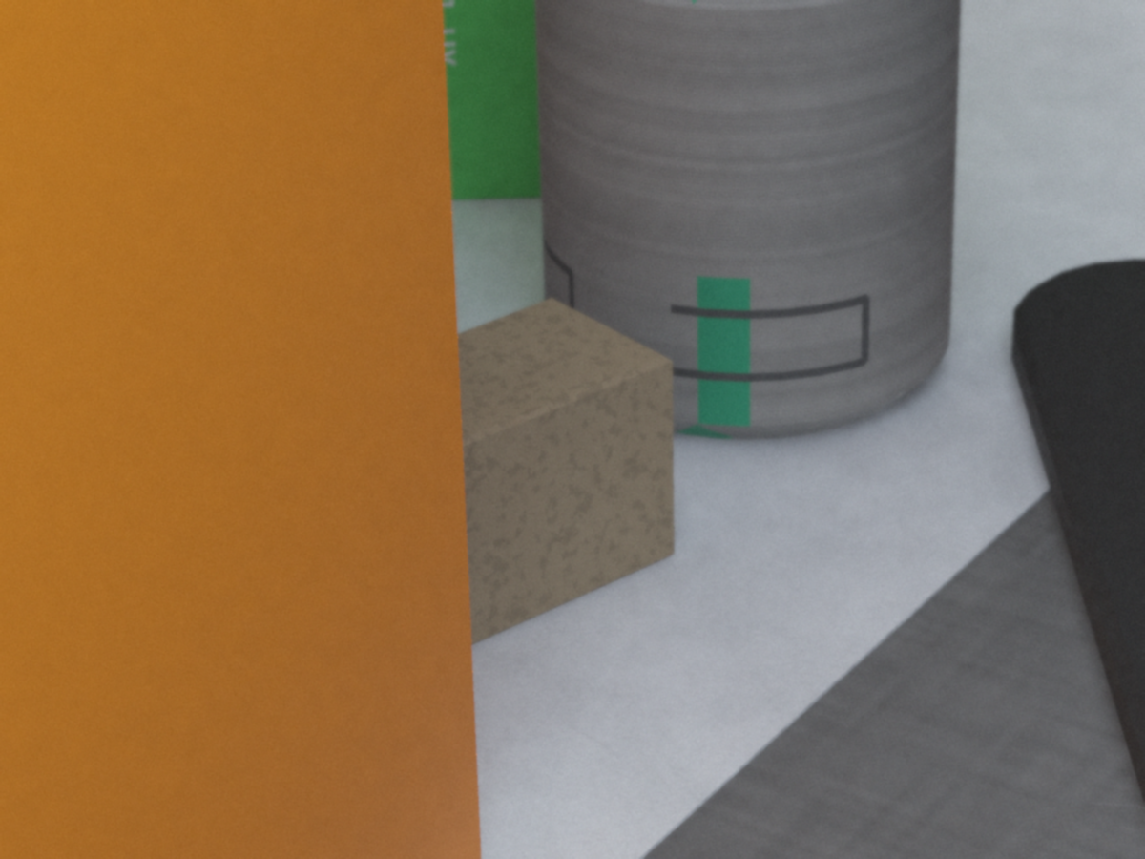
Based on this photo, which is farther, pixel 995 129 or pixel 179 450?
pixel 995 129

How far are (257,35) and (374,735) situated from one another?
10.4 cm

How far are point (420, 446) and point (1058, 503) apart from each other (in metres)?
0.161

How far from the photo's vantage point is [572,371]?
0.524 meters

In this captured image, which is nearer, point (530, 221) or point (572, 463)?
point (572, 463)

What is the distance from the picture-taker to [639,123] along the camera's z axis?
551 millimetres

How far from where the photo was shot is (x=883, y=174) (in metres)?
0.557

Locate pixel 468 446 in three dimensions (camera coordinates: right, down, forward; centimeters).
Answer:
(-1.6, 0.3, 50.5)

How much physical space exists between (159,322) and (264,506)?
3.8 cm

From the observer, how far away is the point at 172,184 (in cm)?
35.1

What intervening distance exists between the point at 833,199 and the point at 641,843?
0.130 meters

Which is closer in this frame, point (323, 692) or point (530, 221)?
point (323, 692)

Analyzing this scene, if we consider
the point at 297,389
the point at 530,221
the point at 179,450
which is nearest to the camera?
the point at 179,450

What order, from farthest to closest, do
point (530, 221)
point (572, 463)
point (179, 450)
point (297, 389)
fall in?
point (530, 221) → point (572, 463) → point (297, 389) → point (179, 450)

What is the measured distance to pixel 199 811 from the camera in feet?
1.255

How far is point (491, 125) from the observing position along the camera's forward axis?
0.663 metres

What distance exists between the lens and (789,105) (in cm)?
54.4

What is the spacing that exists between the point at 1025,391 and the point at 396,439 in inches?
7.73

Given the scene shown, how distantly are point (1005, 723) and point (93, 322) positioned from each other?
205mm

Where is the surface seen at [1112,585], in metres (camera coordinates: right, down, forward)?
(0.084, 0.024, 0.515)

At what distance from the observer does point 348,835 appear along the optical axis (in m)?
0.423

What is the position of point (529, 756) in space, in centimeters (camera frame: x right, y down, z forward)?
(-0.6, 4.9, 49.5)

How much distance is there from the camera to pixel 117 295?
0.344m
